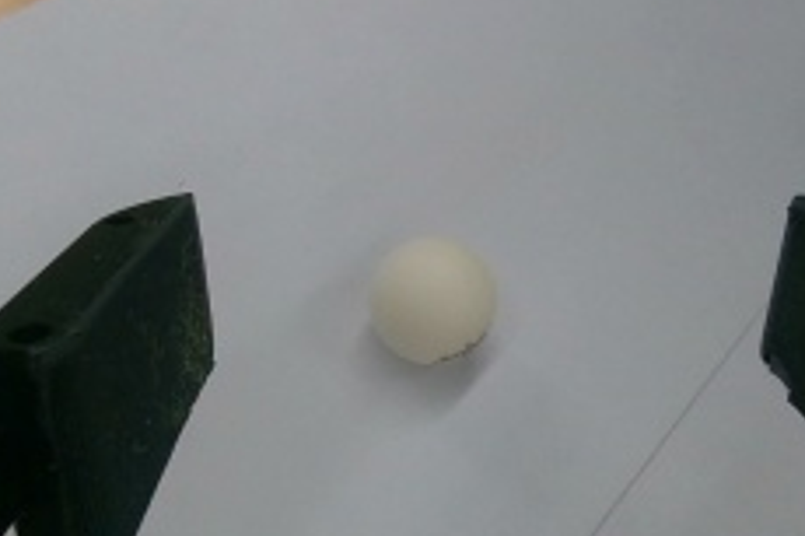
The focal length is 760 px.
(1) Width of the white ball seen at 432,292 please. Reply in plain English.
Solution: The true width of the white ball seen at 432,292 is 0.037 m.
